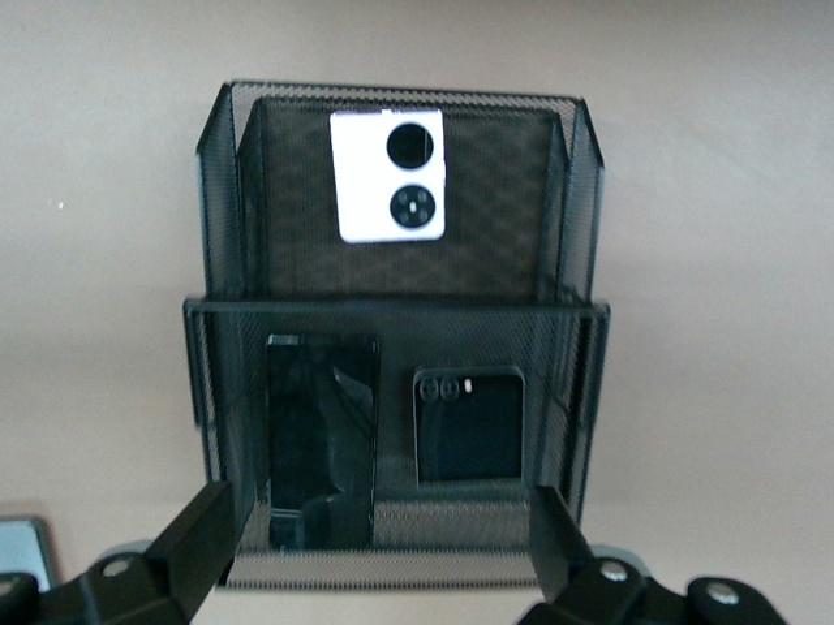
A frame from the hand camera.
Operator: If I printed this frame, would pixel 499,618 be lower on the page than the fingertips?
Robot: Yes.
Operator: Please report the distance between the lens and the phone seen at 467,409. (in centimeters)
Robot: 32.0 centimetres.
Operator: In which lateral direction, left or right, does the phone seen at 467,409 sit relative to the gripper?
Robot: Right.
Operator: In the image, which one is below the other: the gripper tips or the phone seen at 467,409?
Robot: The gripper tips.
